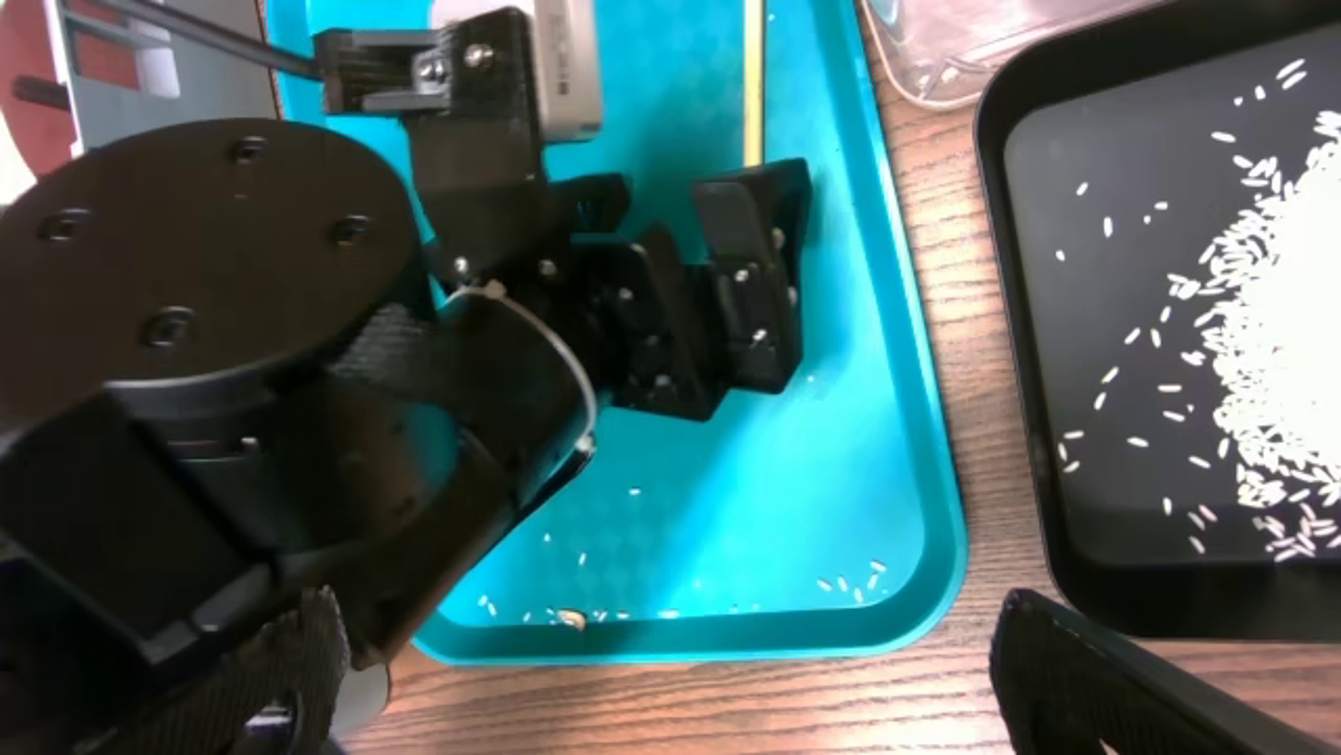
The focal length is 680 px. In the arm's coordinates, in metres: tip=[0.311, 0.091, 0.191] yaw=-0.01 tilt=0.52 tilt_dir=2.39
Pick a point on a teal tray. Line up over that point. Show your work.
Teal tray: at (784, 495)
Spot straight below the gripper: (857, 425)
Error right in the image ~ -0.029 m
Error up in the image ~ -0.032 m
Image right, in the arm's axes = (cos(yaw), sin(yaw)) = (cos(-0.01), sin(-0.01)) = (1.000, -0.010)
Image up, in the arm's axes = (-sin(yaw), cos(yaw)) = (0.010, 1.000)
Move = error right * image right + error up * image up = -0.029 * (1.000, -0.010) + (-0.032) * (0.010, 1.000) = (-0.029, -0.032) m
Goal = tip + move = (0.311, 0.091) + (-0.029, -0.032) = (0.282, 0.059) m
Length of the move = sqrt((-0.029)**2 + (-0.032)**2) = 0.043 m
Lined up before the move (within 0.02 m)? 0.043 >= 0.02, so no
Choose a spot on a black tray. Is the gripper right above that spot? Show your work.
Black tray: at (1105, 105)
Spot straight below the gripper: (857, 425)
Error right in the image ~ 0.080 m
Error up in the image ~ 0.117 m
Image right, in the arm's axes = (cos(yaw), sin(yaw)) = (cos(-0.01), sin(-0.01)) = (1.000, -0.010)
Image up, in the arm's axes = (-sin(yaw), cos(yaw)) = (0.010, 1.000)
Move = error right * image right + error up * image up = 0.080 * (1.000, -0.010) + 0.117 * (0.010, 1.000) = (0.081, 0.116) m
Goal = tip + move = (0.311, 0.091) + (0.081, 0.116) = (0.392, 0.207) m
Length of the move = sqrt(0.081**2 + 0.116**2) = 0.141 m
Lined up (within 0.02 m)? 0.141 >= 0.02, so no
